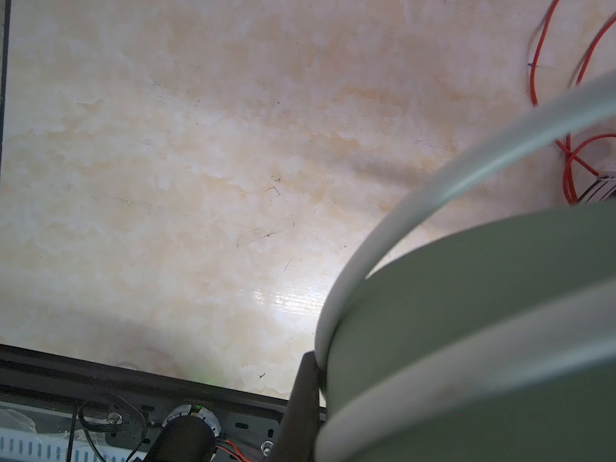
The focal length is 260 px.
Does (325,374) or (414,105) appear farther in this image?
(414,105)

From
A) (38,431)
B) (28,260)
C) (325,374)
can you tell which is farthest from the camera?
(38,431)

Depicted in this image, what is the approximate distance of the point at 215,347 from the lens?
0.318 metres

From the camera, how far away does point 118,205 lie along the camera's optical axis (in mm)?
296

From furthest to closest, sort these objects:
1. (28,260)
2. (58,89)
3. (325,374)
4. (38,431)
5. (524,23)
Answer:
(38,431), (28,260), (58,89), (524,23), (325,374)

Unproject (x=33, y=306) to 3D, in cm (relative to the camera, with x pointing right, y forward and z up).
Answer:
(-31.2, 31.8, -8.0)

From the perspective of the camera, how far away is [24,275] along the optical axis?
31.3 centimetres

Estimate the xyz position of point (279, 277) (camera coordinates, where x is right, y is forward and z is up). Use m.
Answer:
(-0.031, 0.302, -0.049)

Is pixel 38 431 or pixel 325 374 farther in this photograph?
pixel 38 431

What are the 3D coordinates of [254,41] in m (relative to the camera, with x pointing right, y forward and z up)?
(-0.054, 0.263, 0.183)

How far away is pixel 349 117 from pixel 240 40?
0.441 feet

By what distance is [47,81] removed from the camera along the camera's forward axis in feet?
0.913

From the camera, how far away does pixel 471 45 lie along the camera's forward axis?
25.5cm

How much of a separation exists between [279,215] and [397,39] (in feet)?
0.699

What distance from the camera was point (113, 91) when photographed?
10.91 inches

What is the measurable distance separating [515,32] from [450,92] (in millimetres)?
87

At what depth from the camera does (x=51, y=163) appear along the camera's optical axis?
0.956 feet

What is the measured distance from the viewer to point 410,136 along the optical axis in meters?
0.271

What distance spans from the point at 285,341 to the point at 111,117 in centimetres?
29.8

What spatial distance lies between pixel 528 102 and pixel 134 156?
1.408 feet

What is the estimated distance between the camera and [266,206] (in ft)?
0.950

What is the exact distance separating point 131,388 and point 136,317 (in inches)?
3.15

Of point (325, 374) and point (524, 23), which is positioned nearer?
point (325, 374)
